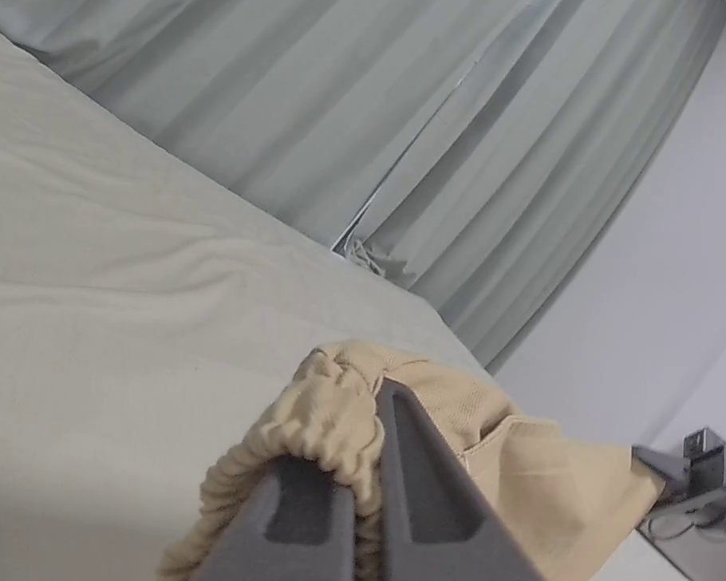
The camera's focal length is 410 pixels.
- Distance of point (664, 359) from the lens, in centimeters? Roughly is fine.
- 188 centimeters.
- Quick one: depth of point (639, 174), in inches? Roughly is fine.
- 77 inches.
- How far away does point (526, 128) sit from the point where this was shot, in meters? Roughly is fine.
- 1.37 meters.
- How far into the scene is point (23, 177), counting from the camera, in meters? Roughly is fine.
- 0.41 meters.
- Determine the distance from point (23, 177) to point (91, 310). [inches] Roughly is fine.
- 9 inches.
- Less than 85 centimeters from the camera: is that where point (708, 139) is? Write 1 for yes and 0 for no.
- 0
